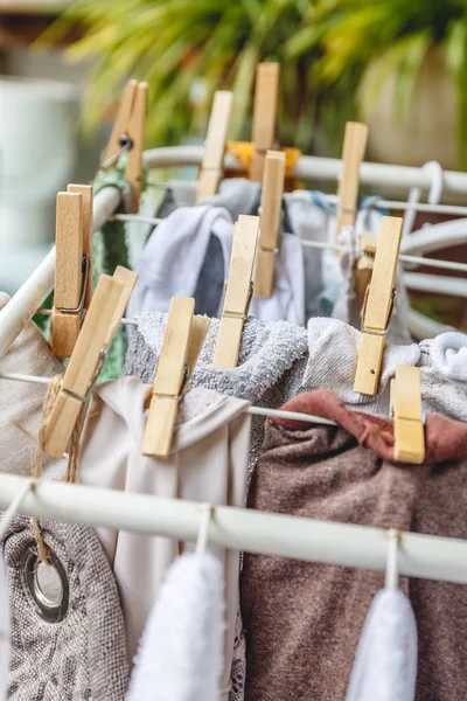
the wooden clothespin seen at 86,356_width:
0.012 m
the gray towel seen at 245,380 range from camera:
0.475 m
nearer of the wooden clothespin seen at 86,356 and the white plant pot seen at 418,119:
The wooden clothespin
